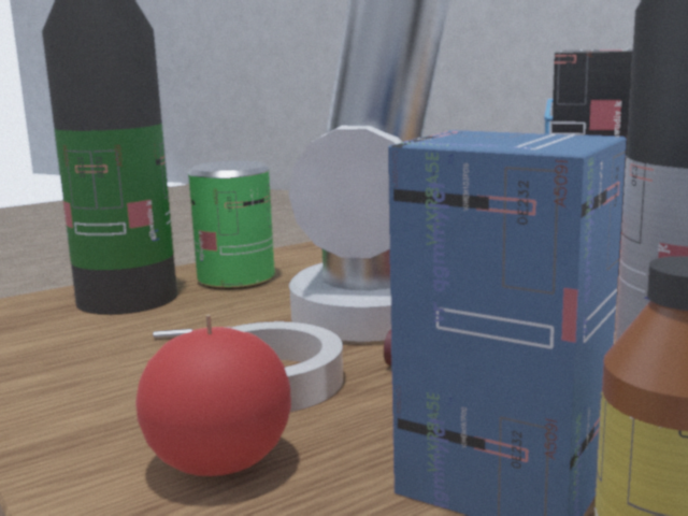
**Please report the distance between the lens and the can located at (x=232, y=224). Use m.**
0.73 m.

**What distance is the bottle located at (x=681, y=401) from the camera at in m?**
0.29 m.

**Give me the depth of the box located at (x=502, y=316). Use m.**
0.35 m.

